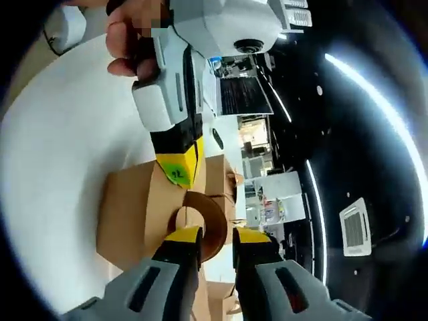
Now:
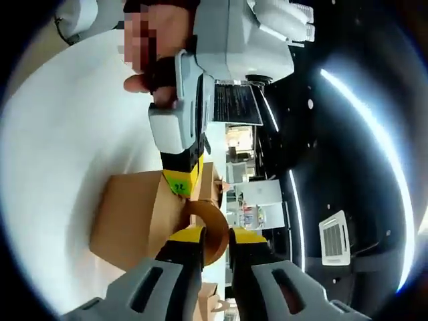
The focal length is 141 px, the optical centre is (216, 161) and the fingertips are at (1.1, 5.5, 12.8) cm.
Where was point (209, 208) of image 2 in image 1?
[207, 200]
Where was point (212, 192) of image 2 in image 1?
[226, 186]
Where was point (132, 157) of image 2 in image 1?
[132, 153]
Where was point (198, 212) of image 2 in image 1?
[198, 207]
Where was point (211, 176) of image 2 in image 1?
[223, 169]
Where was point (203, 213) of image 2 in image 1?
[202, 207]
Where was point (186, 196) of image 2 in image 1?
[186, 185]
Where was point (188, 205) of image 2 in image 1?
[188, 198]
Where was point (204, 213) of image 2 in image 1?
[203, 207]
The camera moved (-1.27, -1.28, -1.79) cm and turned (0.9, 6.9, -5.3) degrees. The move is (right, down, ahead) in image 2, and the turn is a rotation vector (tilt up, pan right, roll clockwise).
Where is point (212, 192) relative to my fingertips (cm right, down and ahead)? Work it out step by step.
In image 1: (226, 186)
Lens distortion: small
With the camera's turn undone = (226, 186) rotated by (-0.9, -6.9, 5.3) degrees = (207, 188)
Parallax in x = 207 - 212 = -5 px, too small to triangulate
Estimated depth ≈ 31.0 cm
Right of the camera = (x - centre x) * depth / focal length = (212 - 216) * 31.0 / 141 = -0.9 cm
Down from the camera = (y - centre y) * depth / focal length = (192 - 161) * 31.0 / 141 = 6.8 cm
Offset = (right, down, depth) - fingertips = (-0.9, 6.8, 31.0) - (1.1, 5.5, 12.8) = (-2.0, 1.3, 18.2) cm
Between the fingers? no
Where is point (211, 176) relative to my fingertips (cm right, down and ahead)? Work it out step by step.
In image 1: (223, 169)
Lens distortion: small
With the camera's turn undone = (223, 169) rotated by (-0.9, -6.9, 5.3) degrees = (205, 171)
Parallax in x = 205 - 211 = -6 px, too small to triangulate
Estimated depth ≈ 32.2 cm
Right of the camera = (x - centre x) * depth / focal length = (211 - 216) * 32.2 / 141 = -1.1 cm
Down from the camera = (y - centre y) * depth / focal length = (176 - 161) * 32.2 / 141 = 3.4 cm
Offset = (right, down, depth) - fingertips = (-1.1, 3.4, 32.2) - (1.1, 5.5, 12.8) = (-2.2, -2.1, 19.4) cm
Between the fingers? no
